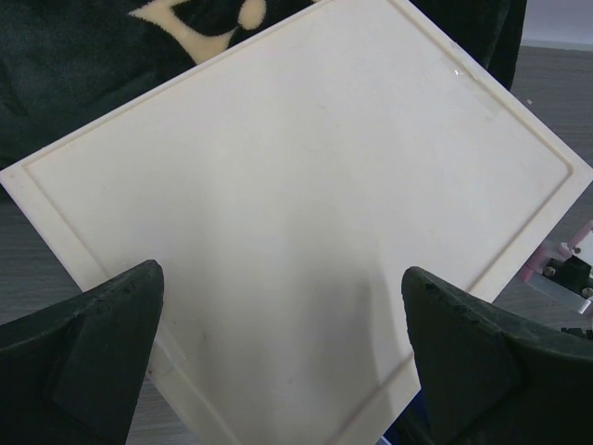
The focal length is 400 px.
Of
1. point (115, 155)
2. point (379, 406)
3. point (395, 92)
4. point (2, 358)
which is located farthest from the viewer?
point (395, 92)

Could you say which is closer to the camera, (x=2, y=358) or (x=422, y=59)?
(x=2, y=358)

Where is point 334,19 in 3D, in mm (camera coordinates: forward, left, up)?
(227, -22, 115)

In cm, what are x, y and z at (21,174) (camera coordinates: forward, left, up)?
(16.6, 11.7, 2.0)

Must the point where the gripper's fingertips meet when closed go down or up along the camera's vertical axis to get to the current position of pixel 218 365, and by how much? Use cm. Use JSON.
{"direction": "down", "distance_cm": 3.4}

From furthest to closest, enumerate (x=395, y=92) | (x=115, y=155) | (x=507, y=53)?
(x=507, y=53), (x=395, y=92), (x=115, y=155)

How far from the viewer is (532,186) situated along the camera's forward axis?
0.668 feet

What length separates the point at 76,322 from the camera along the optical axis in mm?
87

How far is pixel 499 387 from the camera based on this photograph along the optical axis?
0.265ft

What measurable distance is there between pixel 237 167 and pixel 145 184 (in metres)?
0.041

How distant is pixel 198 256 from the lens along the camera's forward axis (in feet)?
0.533

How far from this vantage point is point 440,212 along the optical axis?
0.619ft

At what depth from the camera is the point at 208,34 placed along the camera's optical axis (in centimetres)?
28.1

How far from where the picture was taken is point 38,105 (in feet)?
0.921

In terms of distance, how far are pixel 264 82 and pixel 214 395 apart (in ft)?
0.479

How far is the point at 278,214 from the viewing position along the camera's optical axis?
0.175 meters

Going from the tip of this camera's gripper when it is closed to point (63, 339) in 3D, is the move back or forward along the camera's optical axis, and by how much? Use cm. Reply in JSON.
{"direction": "back", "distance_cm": 6.8}

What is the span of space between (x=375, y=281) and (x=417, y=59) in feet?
0.432

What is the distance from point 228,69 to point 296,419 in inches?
6.44

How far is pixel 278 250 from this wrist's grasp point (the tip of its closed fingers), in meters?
0.021

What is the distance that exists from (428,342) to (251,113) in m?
0.130

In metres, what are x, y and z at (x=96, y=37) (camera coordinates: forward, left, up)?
(0.265, 0.135, 0.125)

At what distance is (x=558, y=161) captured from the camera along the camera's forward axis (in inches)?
8.39

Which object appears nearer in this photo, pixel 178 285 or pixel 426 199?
pixel 178 285

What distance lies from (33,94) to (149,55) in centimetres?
8.6

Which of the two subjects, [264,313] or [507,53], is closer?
[264,313]

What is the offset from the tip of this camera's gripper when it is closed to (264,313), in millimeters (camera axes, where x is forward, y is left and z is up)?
(8, 6, -17)
